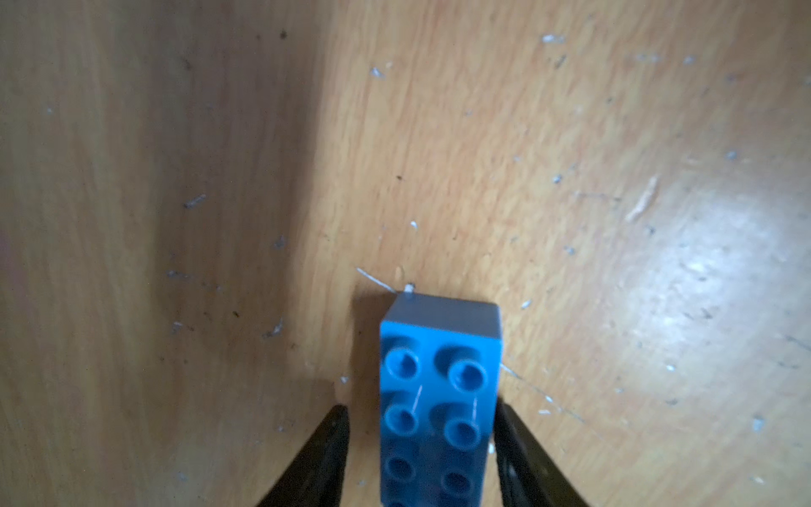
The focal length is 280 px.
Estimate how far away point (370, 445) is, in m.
0.11
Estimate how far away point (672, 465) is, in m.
0.09
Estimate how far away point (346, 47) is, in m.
0.08
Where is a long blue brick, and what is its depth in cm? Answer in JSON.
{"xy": [438, 395], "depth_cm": 7.6}
